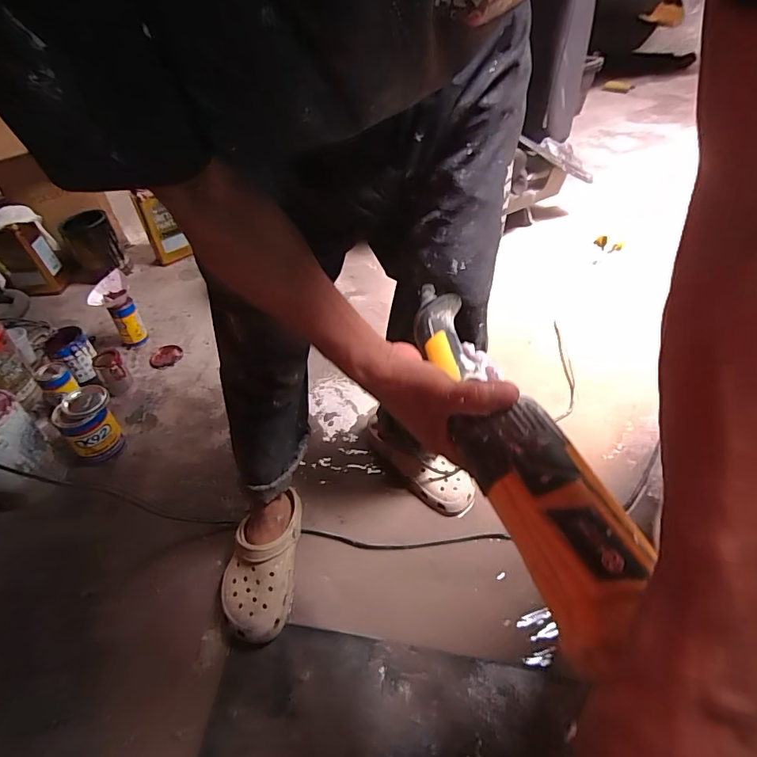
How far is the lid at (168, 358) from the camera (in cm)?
128.7
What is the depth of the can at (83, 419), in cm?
100.8
